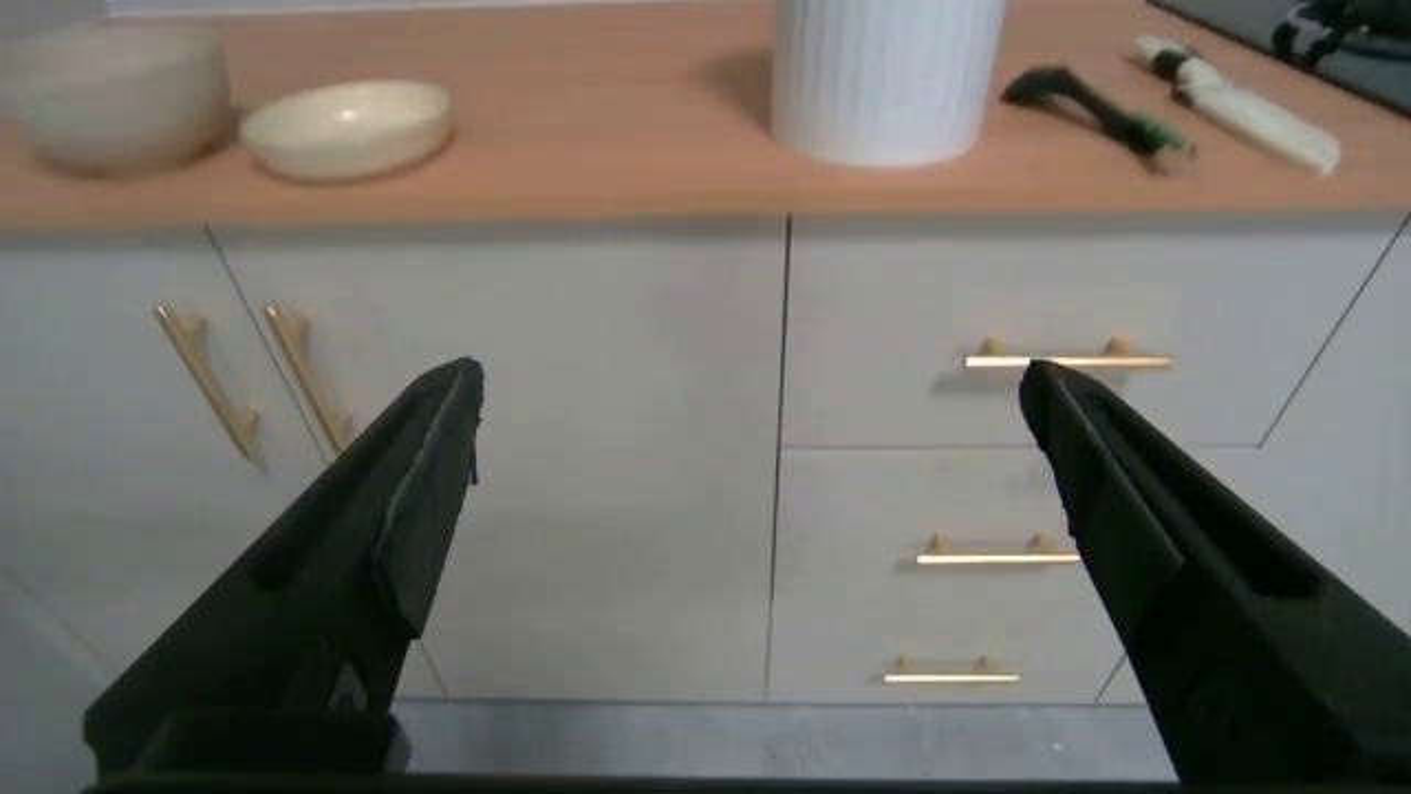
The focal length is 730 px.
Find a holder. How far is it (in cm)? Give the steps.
Pixel: (885, 76)
Edge pixels: (772, 83), (988, 83)
Size in pixels = 988 - 772 = 216 px
Actual size ≈ 13.1 cm
Distance = focal length · actual size / size in pixels = 730 · 13.1 / 216 = 44.3 cm
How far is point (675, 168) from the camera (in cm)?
45.4
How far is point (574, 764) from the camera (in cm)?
90.2
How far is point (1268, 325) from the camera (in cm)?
50.0
